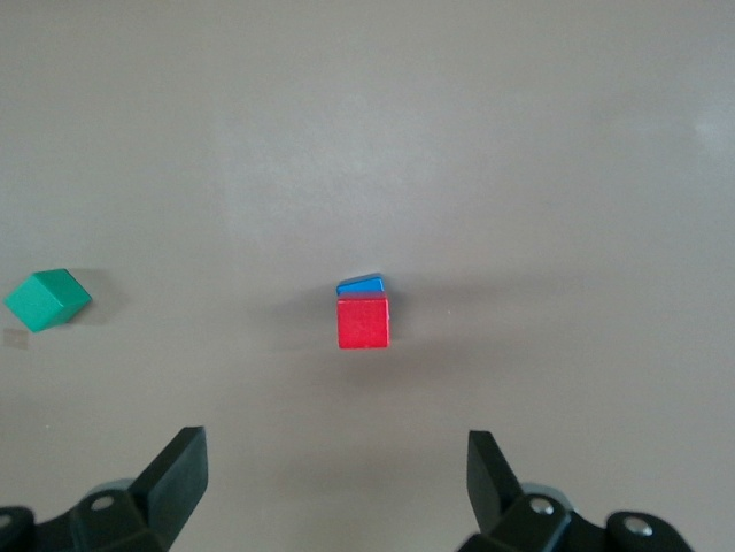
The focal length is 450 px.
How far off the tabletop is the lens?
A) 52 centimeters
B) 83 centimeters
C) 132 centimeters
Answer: A) 52 centimeters
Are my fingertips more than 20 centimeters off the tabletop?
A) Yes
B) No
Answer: A) Yes
